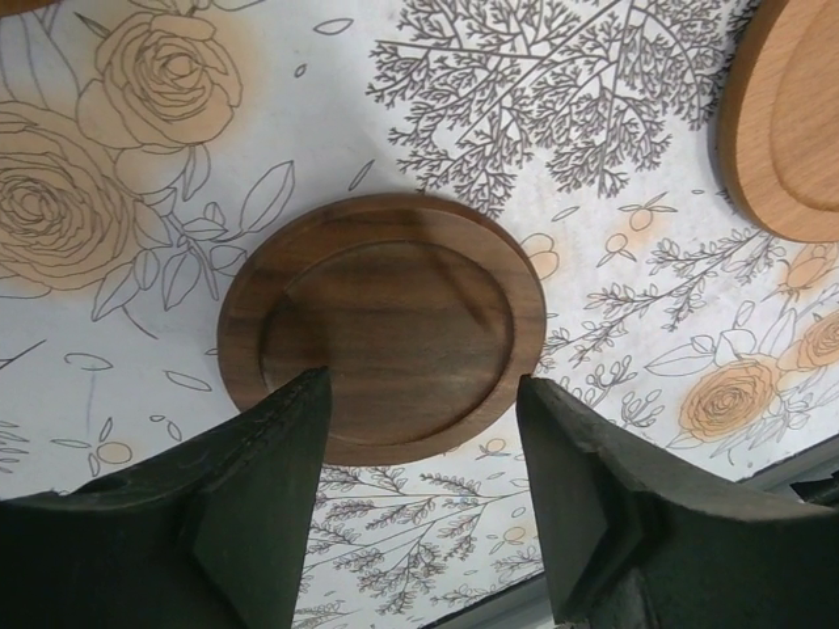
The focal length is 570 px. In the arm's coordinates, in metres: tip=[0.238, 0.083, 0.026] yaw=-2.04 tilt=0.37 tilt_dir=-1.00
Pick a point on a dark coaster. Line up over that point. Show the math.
Dark coaster: pixel (380, 308)
Spot straight below the gripper: (418, 365)
Offset right in the picture ≈ -0.009 m
Offset up in the picture ≈ 0.020 m
Picture right, in the arm's axes = (cos(yaw), sin(yaw)) = (cos(-2.04), sin(-2.04)) = (-0.452, -0.892)
Picture up, in the arm's axes = (-sin(yaw), cos(yaw)) = (0.892, -0.452)
Move = offset right × picture right + offset up × picture up = -0.009 × (-0.452, -0.892) + 0.020 × (0.892, -0.452) = (0.022, -0.001) m
New position = tip + move = (0.238, 0.083) + (0.022, -0.001) = (0.260, 0.082) m
Distance to move = √(0.022² + (-0.001)²) = 0.022 m
Lined up already (within 0.02 m)? 0.022 ≥ 0.02, so no
